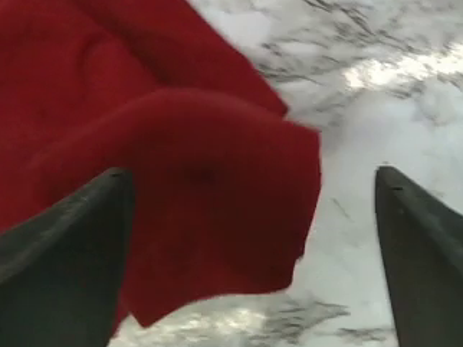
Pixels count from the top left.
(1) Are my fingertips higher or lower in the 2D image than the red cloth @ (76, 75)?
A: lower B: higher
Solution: A: lower
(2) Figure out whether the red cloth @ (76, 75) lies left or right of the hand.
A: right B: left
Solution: B: left
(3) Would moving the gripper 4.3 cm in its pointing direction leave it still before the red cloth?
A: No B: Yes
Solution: B: Yes
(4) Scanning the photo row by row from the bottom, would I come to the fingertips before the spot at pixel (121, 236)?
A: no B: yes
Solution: A: no
